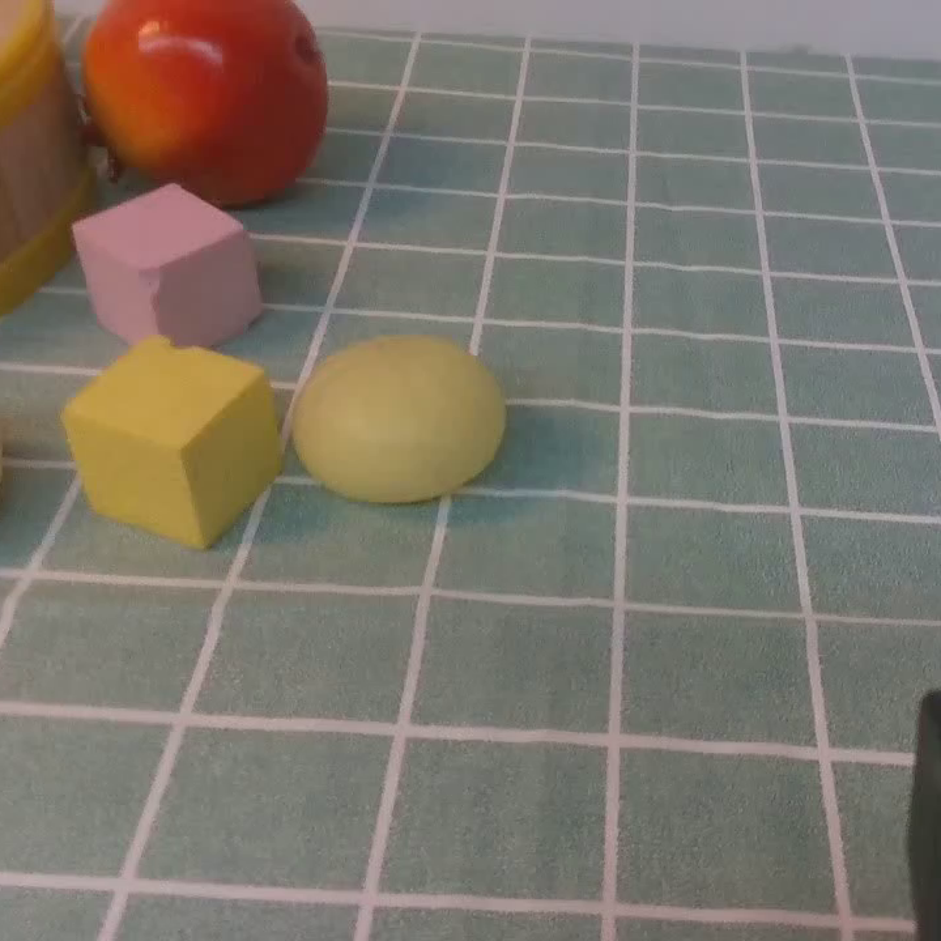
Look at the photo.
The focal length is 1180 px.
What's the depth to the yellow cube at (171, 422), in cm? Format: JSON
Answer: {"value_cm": 28.7}
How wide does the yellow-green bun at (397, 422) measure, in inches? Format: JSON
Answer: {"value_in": 2.2}
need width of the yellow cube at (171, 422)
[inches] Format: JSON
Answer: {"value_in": 2.1}
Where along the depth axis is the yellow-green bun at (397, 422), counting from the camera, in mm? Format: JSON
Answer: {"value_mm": 301}
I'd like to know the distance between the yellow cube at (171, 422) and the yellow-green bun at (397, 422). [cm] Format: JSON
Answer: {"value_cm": 5.4}
